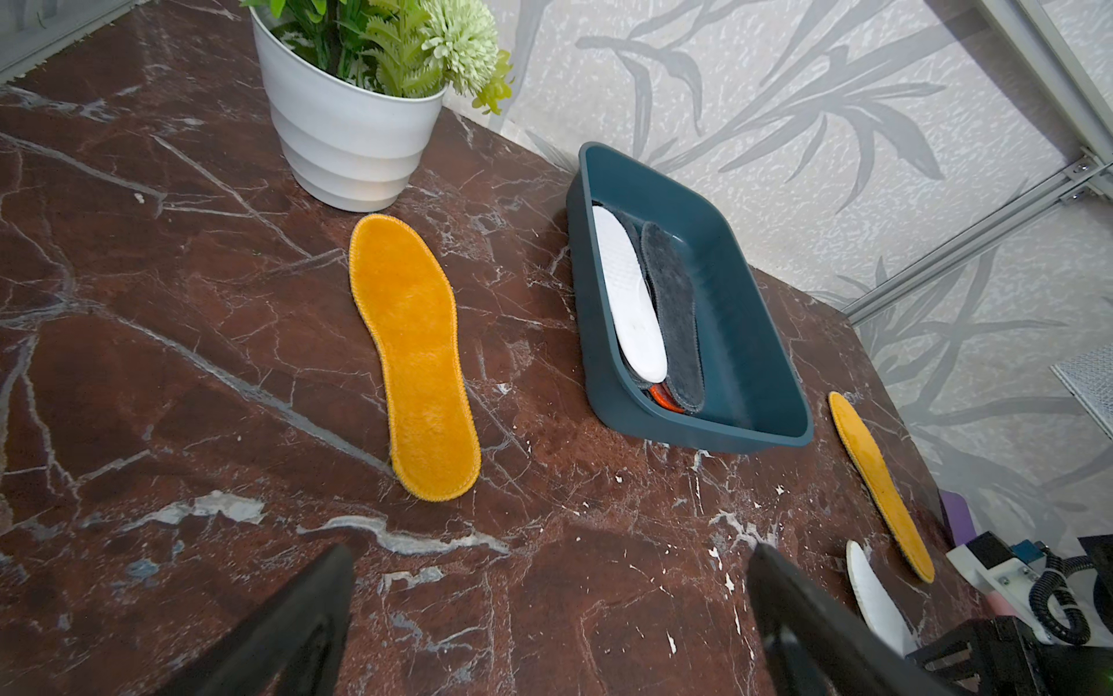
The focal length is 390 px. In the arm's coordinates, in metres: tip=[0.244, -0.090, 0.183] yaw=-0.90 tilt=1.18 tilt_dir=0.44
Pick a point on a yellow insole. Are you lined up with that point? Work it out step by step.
Yellow insole: pixel (415, 355)
Spot straight below the gripper: (404, 620)
Offset right in the picture ≈ -0.029 m, ignoring height (the point only appears right of the landing spot because of the viewpoint)
Offset up in the picture ≈ 0.157 m
Picture right, in the arm's axes = (cos(yaw), sin(yaw)) = (cos(-0.90), sin(-0.90)) = (0.622, -0.783)
Picture up, in the arm's axes = (-sin(yaw), cos(yaw)) = (0.783, 0.622)
Move = offset right * picture right + offset up * picture up = -0.029 * (0.622, -0.783) + 0.157 * (0.783, 0.622) = (0.105, 0.120) m
New position = tip + move = (0.244, -0.090) + (0.105, 0.120) = (0.349, 0.030) m
Length of the move = sqrt(0.105^2 + 0.120^2) = 0.159 m
Lined up (within 0.02 m)? 0.159 >= 0.02, so no
